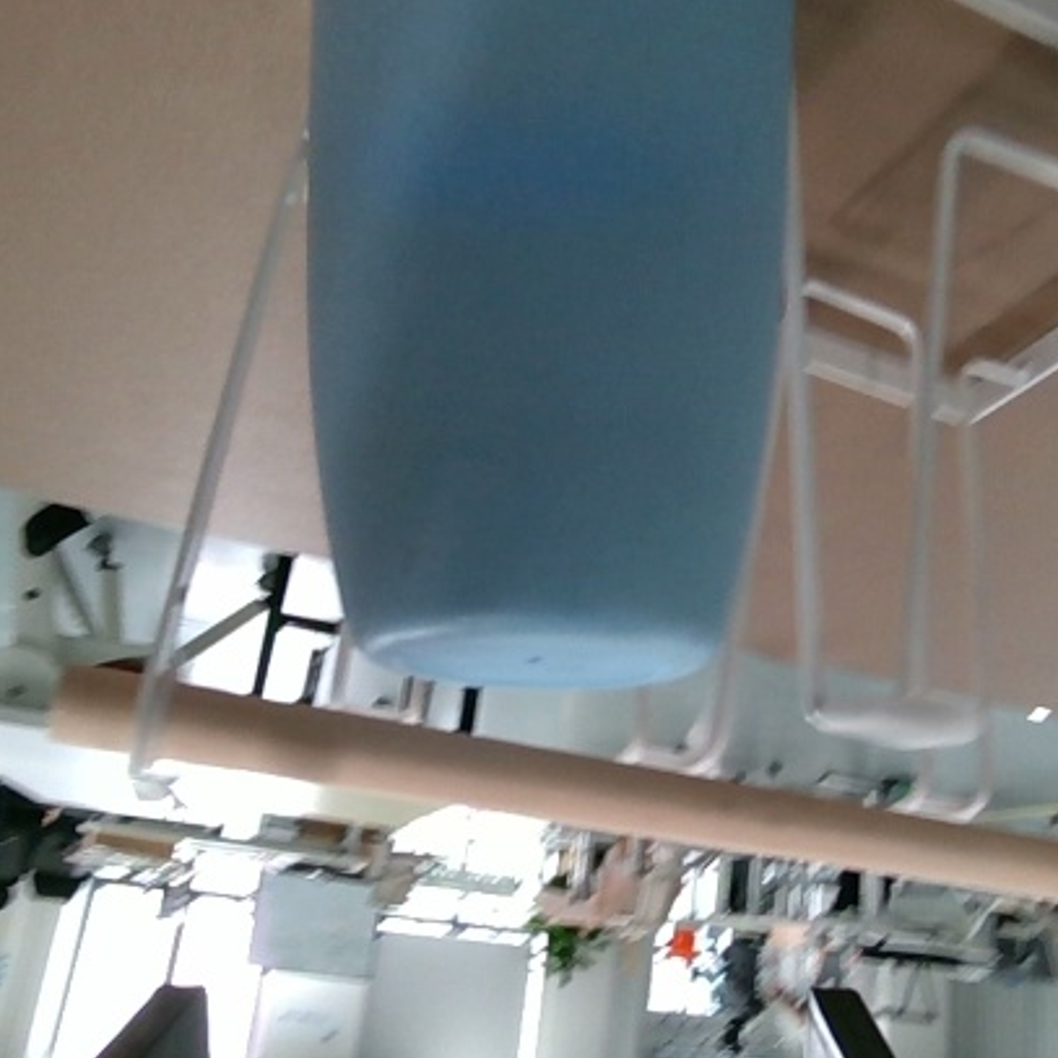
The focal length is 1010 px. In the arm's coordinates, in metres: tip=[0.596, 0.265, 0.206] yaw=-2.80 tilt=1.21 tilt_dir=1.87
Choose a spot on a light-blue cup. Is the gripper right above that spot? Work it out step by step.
Light-blue cup: at (541, 331)
Spot straight below the gripper: (637, 10)
Offset right in the image ≈ -0.004 m
Offset up in the image ≈ 0.058 m (as if seen from straight overhead; perspective puts the point's pixel below the landing spot)
Image right, in the arm's axes = (cos(yaw), sin(yaw)) = (cos(-2.80), sin(-2.80)) = (-0.942, -0.335)
Image up, in the arm's axes = (-sin(yaw), cos(yaw)) = (0.335, -0.942)
Move = offset right × image right + offset up × image up = -0.004 × (-0.942, -0.335) + 0.058 × (0.335, -0.942) = (0.023, -0.053) m
New position = tip + move = (0.596, 0.265) + (0.023, -0.053) = (0.619, 0.212) m
Length of the move = √(0.023² + (-0.053)²) = 0.058 m
Lined up (within 0.02 m)? 0.058 ≥ 0.02, so no
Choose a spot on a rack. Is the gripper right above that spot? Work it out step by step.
Rack: at (963, 388)
Spot straight below the gripper: (637, 10)
Offset right in the image ≈ 0.117 m
Offset up in the image ≈ -0.128 m
Image right, in the arm's axes = (cos(yaw), sin(yaw)) = (cos(-2.80), sin(-2.80)) = (-0.942, -0.335)
Image up, in the arm's axes = (-sin(yaw), cos(yaw)) = (0.335, -0.942)
Move = offset right × image right + offset up × image up = 0.117 × (-0.942, -0.335) + (-0.128) × (0.335, -0.942) = (-0.153, 0.081) m
New position = tip + move = (0.596, 0.265) + (-0.153, 0.081) = (0.443, 0.346) m
Length of the move = √((-0.153)² + 0.081²) = 0.173 m
Lined up (within 0.02 m)? 0.173 ≥ 0.02, so no
